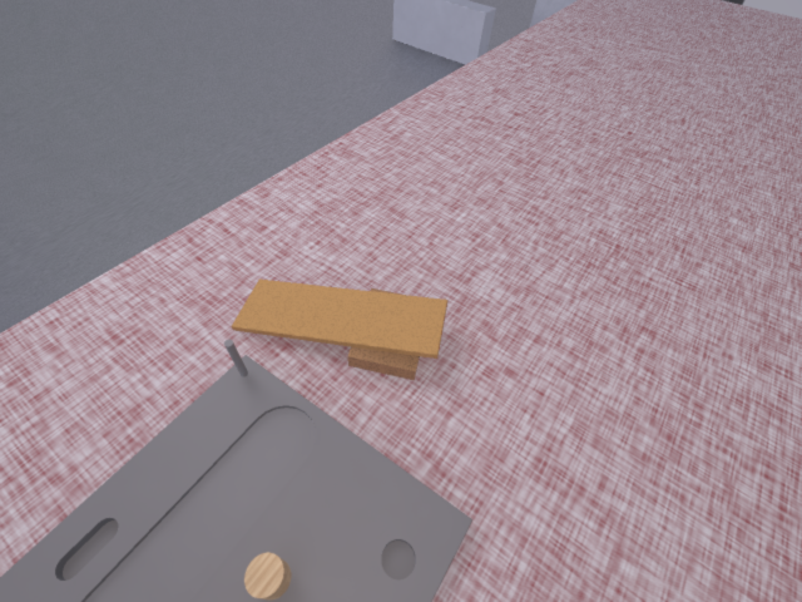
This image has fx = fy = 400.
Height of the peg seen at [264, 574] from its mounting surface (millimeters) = 22
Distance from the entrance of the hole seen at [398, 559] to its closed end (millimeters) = 4
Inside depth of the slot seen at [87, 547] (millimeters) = 6
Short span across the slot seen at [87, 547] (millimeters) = 13
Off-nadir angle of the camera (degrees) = 39
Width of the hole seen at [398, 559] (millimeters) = 18
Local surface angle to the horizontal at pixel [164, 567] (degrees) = 0
